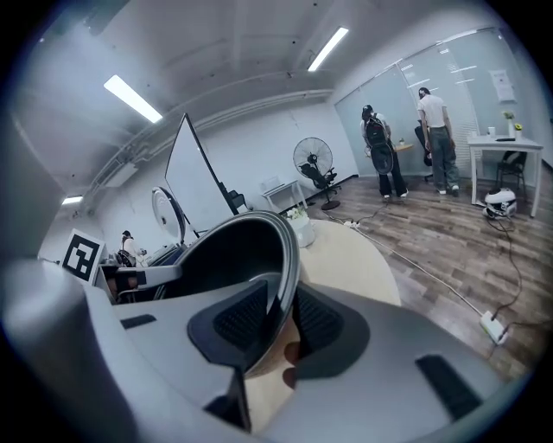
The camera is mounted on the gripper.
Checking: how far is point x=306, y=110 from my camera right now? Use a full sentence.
From the lens, point x=306, y=110 is about 304 centimeters away.
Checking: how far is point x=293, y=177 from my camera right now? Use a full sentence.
From the lens, point x=293, y=177 is about 335 centimeters away.
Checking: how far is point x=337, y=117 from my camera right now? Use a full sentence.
From the lens, point x=337, y=117 is about 322 centimeters away.
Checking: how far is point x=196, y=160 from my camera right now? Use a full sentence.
From the lens, point x=196, y=160 is about 80 centimeters away.
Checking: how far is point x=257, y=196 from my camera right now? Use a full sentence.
From the lens, point x=257, y=196 is about 324 centimeters away.
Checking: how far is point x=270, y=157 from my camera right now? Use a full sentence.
From the lens, point x=270, y=157 is about 312 centimeters away.
